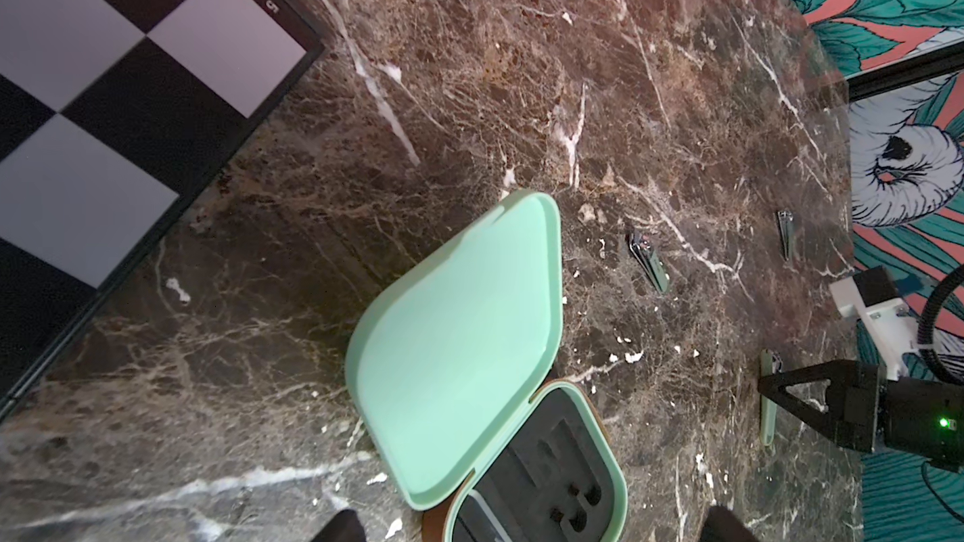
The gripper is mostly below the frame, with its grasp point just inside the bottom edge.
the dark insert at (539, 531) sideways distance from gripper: 0.6 cm right
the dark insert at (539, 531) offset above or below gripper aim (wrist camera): 13.4 cm down
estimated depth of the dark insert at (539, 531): 23.9 cm
